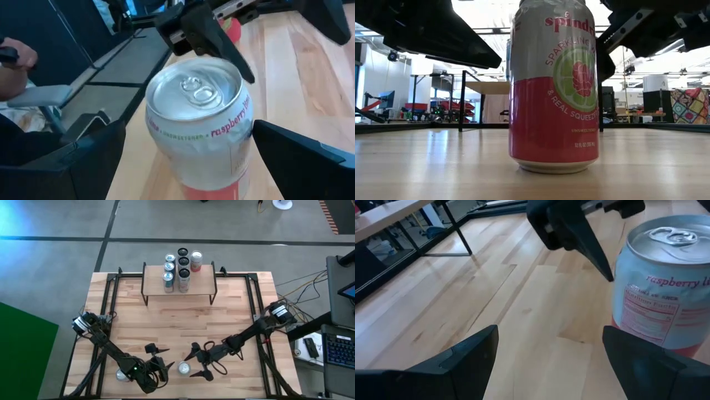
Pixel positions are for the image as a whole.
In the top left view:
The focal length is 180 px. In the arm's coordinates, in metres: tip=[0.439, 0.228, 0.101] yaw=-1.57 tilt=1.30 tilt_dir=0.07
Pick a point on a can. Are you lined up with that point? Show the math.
Can: pixel (196, 123)
Spot straight below the gripper: (193, 130)
Error right in the picture ~ 0.004 m
Error up in the picture ~ -0.012 m (as if seen from straight overhead; perspective puts the point's pixel above the landing spot)
Picture right, in the arm's axes = (cos(yaw), sin(yaw)) = (cos(-1.57), sin(-1.57)) = (0.001, -1.000)
Picture up, in the arm's axes = (-sin(yaw), cos(yaw)) = (1.000, 0.001)
Move = error right * picture right + error up * picture up = 0.004 * (0.001, -1.000) + (-0.012) * (1.000, 0.001) = (-0.012, -0.004) m
New position = tip + move = (0.439, 0.228) + (-0.012, -0.004) = (0.427, 0.224) m
Length of the move = sqrt((-0.012)**2 + (-0.004)**2) = 0.013 m
Lined up (within 0.02 m)? 0.013 < 0.02, so yes
